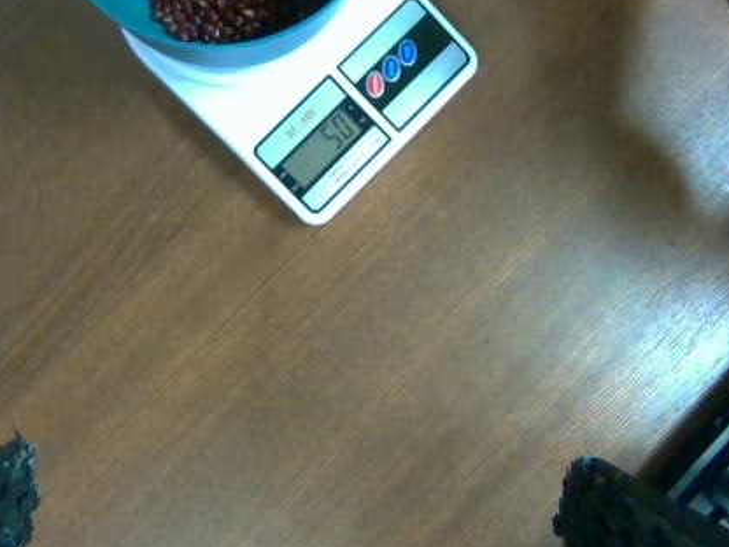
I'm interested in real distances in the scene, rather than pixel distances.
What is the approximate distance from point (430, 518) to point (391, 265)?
159 millimetres

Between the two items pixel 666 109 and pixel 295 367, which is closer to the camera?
pixel 295 367

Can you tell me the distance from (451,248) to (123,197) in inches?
8.36

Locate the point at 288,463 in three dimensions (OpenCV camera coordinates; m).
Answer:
(-0.048, 0.118, 0.349)

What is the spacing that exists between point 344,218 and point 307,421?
0.130 meters

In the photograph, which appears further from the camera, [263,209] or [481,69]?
[481,69]

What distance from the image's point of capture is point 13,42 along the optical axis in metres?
0.353

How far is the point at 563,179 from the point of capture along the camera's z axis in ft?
1.260

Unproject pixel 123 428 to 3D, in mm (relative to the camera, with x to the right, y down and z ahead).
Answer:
(-150, 97, 339)

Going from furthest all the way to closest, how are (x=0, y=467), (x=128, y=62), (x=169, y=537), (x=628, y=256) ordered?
(x=628, y=256) → (x=128, y=62) → (x=169, y=537) → (x=0, y=467)

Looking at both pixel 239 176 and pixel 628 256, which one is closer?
pixel 239 176

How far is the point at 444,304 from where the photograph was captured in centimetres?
36.8

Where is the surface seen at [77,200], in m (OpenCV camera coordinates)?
(-0.184, -0.047, 0.348)

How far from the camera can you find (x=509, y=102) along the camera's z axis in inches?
15.15

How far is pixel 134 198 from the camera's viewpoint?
352 mm

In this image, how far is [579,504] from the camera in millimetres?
98

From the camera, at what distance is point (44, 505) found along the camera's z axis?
1.083 feet

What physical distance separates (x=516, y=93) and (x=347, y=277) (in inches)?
6.48

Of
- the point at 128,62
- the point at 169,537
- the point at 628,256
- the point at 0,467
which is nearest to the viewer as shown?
the point at 0,467

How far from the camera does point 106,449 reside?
13.27 inches

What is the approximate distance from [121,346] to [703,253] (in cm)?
37.9

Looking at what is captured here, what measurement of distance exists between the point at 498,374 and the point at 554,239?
3.71 inches

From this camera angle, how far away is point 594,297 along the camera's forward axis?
38.0cm
